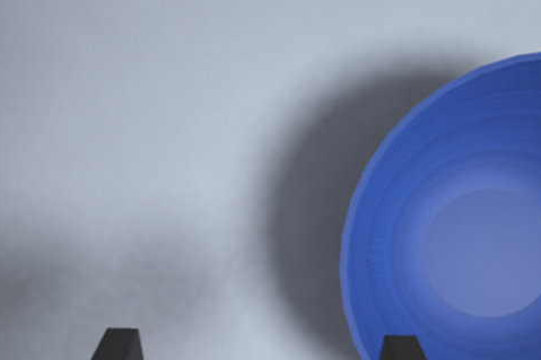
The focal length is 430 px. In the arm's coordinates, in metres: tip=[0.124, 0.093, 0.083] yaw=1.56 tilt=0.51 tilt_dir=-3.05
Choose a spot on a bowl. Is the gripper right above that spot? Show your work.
Bowl: pixel (478, 256)
Going straight down, the gripper lands at: (274, 290)
Offset right in the picture ≈ 0.111 m
Offset up in the picture ≈ 0.022 m
Picture right, in the arm's axes = (cos(yaw), sin(yaw)) = (cos(1.56), sin(1.56)) = (0.011, 1.000)
Picture up, in the arm's axes = (-sin(yaw), cos(yaw)) = (-1.000, 0.011)
Move = offset right × picture right + offset up × picture up = 0.111 × (0.011, 1.000) + 0.022 × (-1.000, 0.011) = (-0.021, 0.111) m
New position = tip + move = (0.124, 0.093) + (-0.021, 0.111) = (0.103, 0.204) m
Length of the move = √((-0.021)² + 0.111²) = 0.113 m
Lined up (within 0.02 m)? 0.113 ≥ 0.02, so no
